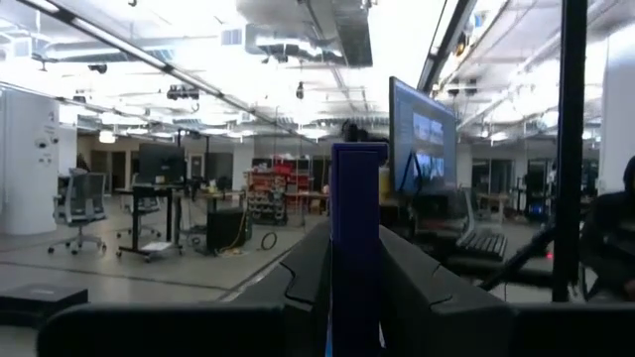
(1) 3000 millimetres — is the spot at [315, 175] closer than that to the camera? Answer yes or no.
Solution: No
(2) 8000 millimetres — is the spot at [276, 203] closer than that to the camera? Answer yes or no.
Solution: Yes
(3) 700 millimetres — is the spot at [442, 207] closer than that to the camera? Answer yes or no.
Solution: No
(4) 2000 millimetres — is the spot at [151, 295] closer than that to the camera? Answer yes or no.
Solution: No
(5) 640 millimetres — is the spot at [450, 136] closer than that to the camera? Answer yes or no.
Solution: No
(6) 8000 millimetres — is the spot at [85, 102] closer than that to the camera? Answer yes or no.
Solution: Yes
